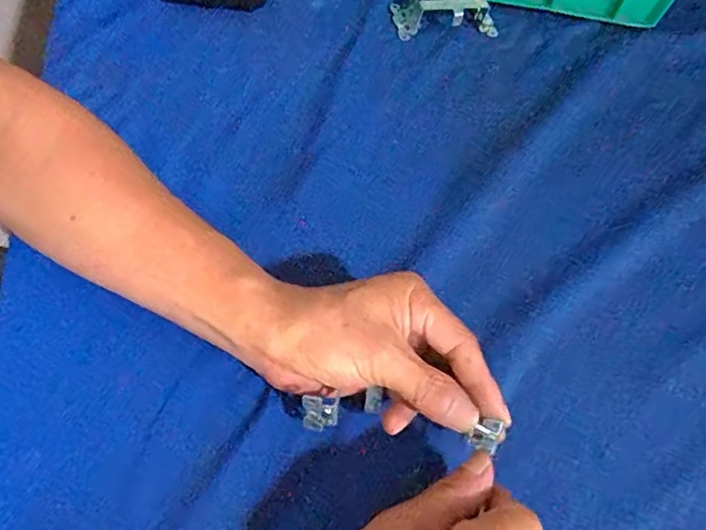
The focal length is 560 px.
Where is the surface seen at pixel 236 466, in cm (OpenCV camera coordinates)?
(-7.1, 12.0, 34.2)

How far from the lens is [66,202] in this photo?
327 mm

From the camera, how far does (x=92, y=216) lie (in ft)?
1.08

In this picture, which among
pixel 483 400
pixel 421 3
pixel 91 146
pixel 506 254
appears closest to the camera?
pixel 483 400

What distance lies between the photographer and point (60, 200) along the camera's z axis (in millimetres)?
326

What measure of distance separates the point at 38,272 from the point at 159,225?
0.10 meters

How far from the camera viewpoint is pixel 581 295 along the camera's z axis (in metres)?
0.58

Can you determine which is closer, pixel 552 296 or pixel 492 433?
pixel 492 433

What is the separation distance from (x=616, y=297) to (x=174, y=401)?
423 mm

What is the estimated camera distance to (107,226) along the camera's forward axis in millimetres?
328

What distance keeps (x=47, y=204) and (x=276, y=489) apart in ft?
0.72

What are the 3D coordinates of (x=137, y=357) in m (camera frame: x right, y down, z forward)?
(-0.137, 0.058, 0.353)

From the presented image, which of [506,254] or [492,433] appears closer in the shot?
[492,433]

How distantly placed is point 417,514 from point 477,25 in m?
0.48

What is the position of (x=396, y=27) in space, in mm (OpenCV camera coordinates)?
(43, -244, 569)

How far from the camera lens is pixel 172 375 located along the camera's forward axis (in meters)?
0.35

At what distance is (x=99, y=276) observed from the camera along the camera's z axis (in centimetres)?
34.3

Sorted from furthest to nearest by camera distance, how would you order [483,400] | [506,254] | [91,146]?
[506,254] → [91,146] → [483,400]

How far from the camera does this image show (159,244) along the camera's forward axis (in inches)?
12.82

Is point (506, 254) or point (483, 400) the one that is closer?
point (483, 400)

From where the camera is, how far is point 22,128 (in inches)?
12.84

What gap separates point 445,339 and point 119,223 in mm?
201

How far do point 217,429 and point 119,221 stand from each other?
0.459 feet
